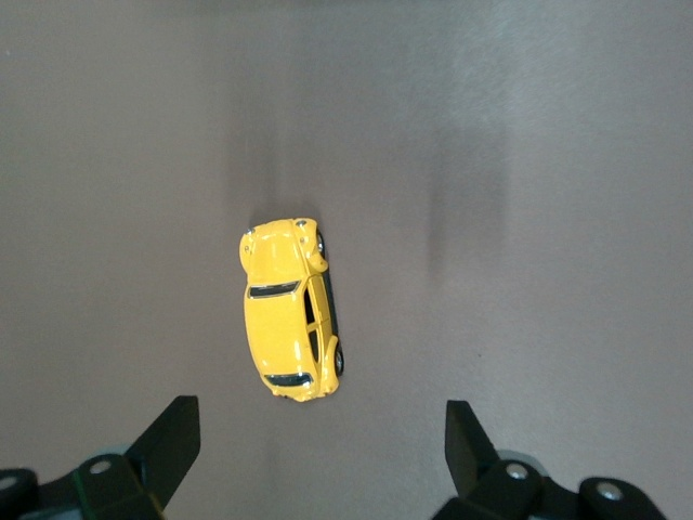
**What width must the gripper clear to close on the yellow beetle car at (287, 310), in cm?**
~5.0 centimetres

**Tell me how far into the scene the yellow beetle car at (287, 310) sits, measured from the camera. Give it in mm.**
~223 millimetres

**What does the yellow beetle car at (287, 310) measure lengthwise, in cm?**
~10.5 centimetres

